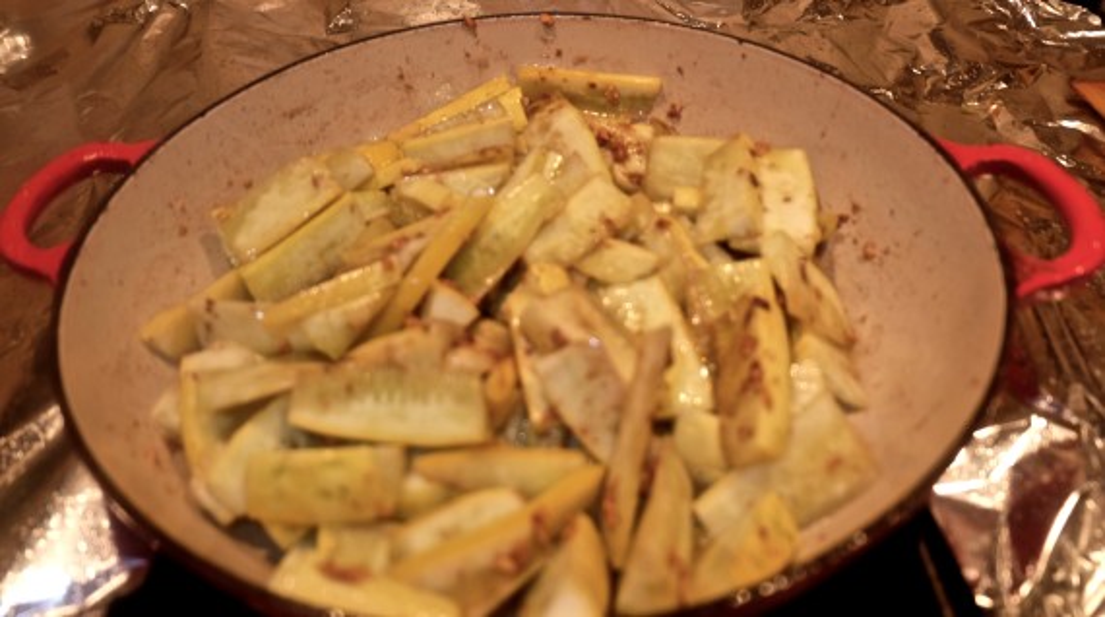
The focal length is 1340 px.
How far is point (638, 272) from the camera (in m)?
0.494
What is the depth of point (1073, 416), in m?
0.515
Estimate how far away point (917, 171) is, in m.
0.509
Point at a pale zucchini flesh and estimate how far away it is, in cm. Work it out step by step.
Pixel: (392, 406)
Endpoints: (291, 400), (485, 412)
Apparent span = √((485 − 291)² + (412 − 400)²) = 194 px
True span ≈ 6.2 cm
Distance = focal length × true span ÷ apparent span = 1340 × 6.2 ÷ 194 = 42.8 cm
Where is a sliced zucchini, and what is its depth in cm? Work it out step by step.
Pixel: (499, 468)
Endpoints: (413, 468), (586, 462)
Apparent span = √((586 − 413)² + (468 − 462)²) = 173 px
True span ≈ 5.5 cm
Distance = focal length × true span ÷ apparent span = 1340 × 5.5 ÷ 173 = 42.6 cm
